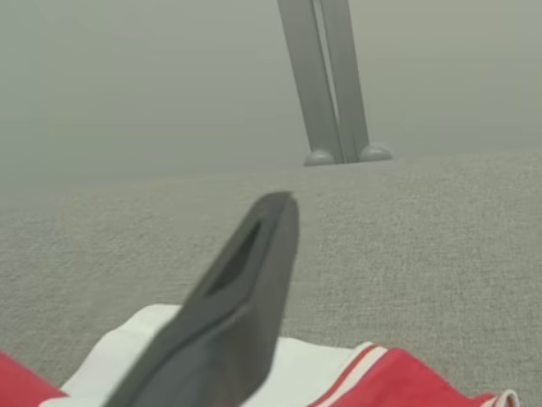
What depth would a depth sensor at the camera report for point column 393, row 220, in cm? 36.2
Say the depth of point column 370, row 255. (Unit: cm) 33.5
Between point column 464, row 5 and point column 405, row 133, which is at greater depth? point column 405, row 133
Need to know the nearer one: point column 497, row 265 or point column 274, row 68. point column 497, row 265
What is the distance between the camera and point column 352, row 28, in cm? 68.2
